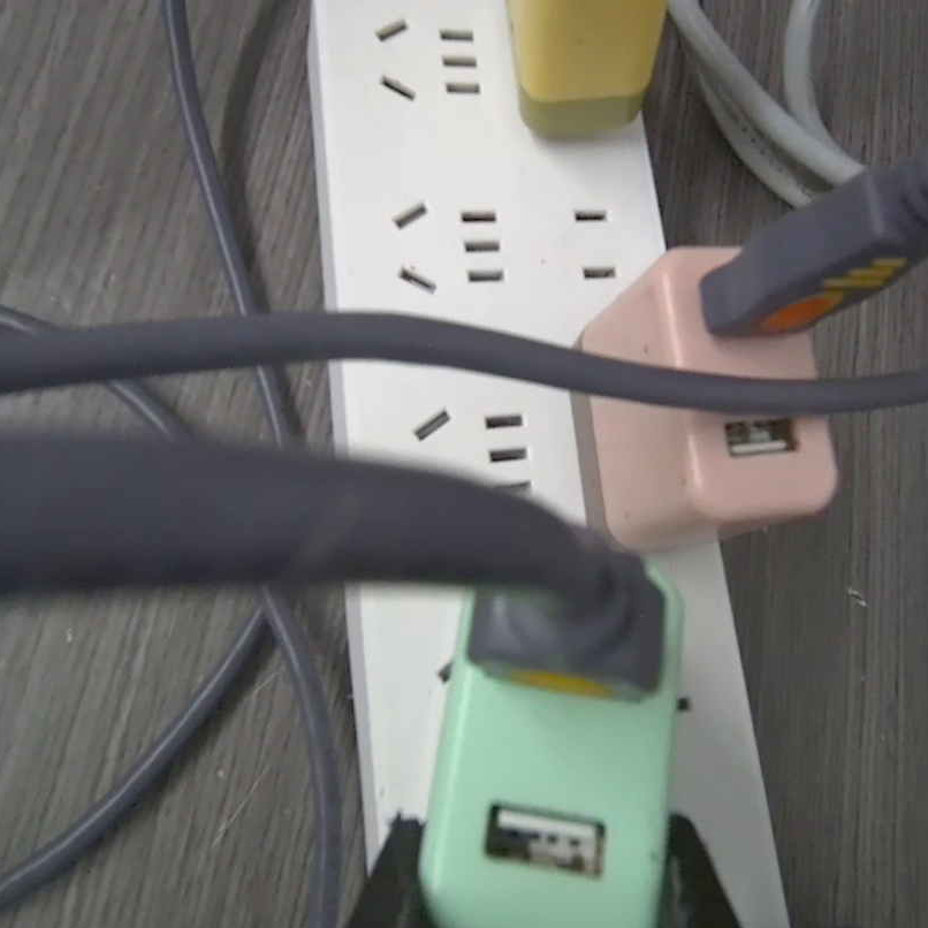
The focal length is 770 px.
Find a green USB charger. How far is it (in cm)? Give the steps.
Pixel: (550, 776)
Opposite edges: (440, 745), (670, 780)
Size in pixels = √((670 − 440)² + (780 − 745)²) = 233 px
Real size ≈ 2.4 cm
Depth = focal length × real size / size in pixels = 770 × 2.4 / 233 = 7.9 cm
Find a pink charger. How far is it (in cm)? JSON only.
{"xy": [689, 474], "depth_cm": 11.0}
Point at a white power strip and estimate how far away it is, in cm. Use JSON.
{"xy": [488, 225], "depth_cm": 16.1}
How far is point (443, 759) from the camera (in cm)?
7.8
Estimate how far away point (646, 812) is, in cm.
7.8
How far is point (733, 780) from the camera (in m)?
0.15
